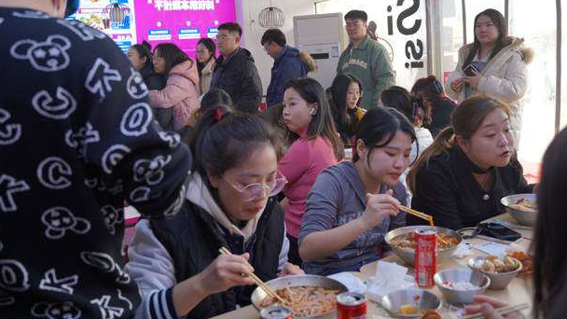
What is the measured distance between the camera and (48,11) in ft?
3.50

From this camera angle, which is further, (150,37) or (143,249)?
(150,37)

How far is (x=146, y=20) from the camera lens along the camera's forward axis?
7.78m

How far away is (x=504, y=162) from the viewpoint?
8.07 ft

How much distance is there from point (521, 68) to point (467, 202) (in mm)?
2451

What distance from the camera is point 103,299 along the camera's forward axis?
1.06 metres

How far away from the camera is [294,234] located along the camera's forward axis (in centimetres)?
278

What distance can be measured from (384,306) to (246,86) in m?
4.40

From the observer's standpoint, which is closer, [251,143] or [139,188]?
[139,188]

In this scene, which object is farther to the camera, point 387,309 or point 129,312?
point 387,309

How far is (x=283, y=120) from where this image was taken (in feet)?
12.0

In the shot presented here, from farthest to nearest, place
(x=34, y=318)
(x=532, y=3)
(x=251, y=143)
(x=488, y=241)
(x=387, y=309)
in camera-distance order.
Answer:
(x=532, y=3) > (x=488, y=241) > (x=251, y=143) > (x=387, y=309) > (x=34, y=318)

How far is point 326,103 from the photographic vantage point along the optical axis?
3.18 m

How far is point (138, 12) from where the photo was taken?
25.2 feet

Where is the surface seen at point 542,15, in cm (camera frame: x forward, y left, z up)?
(576, -300, 167)

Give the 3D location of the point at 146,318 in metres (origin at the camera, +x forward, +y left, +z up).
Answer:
(1.35, 0.37, -0.43)

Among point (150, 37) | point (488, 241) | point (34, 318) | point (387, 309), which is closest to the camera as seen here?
point (34, 318)

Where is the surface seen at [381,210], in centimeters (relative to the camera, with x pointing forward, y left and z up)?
(184, -36, -19)

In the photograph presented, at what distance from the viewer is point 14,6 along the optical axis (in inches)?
39.1

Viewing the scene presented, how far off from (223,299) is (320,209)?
635mm

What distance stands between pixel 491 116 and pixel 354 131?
1.85 m

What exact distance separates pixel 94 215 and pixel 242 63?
4766 mm

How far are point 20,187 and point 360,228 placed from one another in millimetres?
1243
